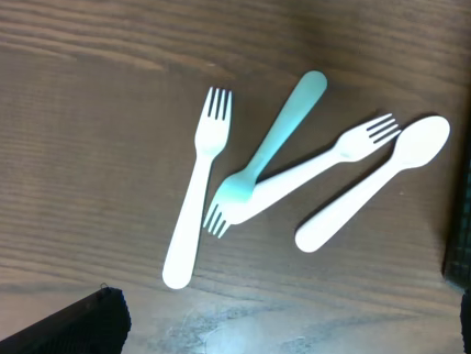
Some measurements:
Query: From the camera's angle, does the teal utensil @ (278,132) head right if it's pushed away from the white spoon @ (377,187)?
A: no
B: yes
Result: A: no
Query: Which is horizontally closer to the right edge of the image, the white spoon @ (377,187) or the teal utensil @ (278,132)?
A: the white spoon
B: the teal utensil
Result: A: the white spoon
